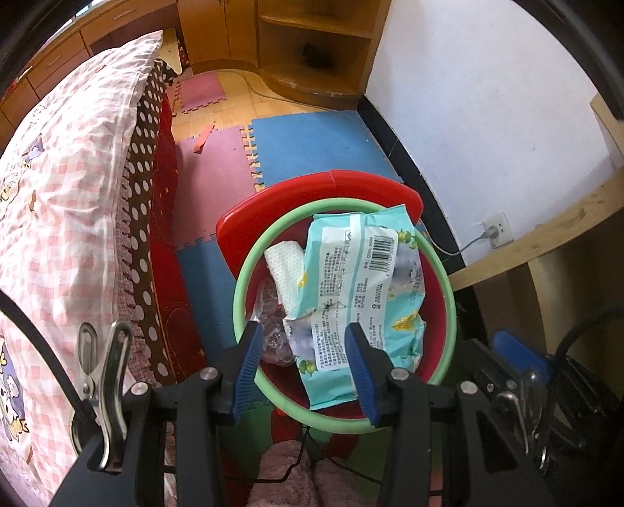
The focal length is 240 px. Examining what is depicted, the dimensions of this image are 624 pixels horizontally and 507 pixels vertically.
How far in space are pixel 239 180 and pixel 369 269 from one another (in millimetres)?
818

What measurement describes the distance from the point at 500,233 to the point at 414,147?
1.494 ft

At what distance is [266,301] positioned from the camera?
0.241 m

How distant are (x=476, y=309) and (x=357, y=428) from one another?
0.731 m

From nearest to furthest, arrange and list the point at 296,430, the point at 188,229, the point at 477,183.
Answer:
the point at 477,183
the point at 296,430
the point at 188,229

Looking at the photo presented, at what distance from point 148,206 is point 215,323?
402 millimetres

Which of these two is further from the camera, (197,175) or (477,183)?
(197,175)

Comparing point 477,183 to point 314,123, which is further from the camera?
point 314,123

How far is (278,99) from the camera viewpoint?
3.567 feet

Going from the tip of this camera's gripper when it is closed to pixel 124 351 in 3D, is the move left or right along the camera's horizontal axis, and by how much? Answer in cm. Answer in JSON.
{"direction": "left", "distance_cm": 7.0}

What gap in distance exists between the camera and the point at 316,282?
0.710 feet

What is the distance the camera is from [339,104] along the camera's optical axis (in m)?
1.019

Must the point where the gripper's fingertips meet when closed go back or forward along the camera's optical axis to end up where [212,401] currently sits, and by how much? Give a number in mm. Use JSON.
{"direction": "back", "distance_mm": 61}

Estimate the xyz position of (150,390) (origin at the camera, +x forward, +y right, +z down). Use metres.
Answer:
(0.066, -0.056, 0.046)

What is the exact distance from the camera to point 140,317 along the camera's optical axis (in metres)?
0.343

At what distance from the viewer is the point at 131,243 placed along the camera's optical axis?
0.390 meters

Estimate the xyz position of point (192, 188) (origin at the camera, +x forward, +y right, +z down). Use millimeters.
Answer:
(884, -455, -319)

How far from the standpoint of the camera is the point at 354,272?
0.722ft

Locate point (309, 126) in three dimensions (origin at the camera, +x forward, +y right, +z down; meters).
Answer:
(1.002, 0.032, -0.661)

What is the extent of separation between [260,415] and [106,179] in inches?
29.80

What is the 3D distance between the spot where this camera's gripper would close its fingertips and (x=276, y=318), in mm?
111

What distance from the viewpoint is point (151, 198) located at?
533mm

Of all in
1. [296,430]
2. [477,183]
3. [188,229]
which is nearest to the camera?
[477,183]

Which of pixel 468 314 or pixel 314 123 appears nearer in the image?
pixel 468 314

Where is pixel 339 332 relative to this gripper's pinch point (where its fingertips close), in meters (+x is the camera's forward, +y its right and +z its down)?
(0.080, 0.034, 0.027)

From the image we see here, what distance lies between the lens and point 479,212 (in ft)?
1.783

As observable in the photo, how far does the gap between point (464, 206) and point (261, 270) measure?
0.678 metres
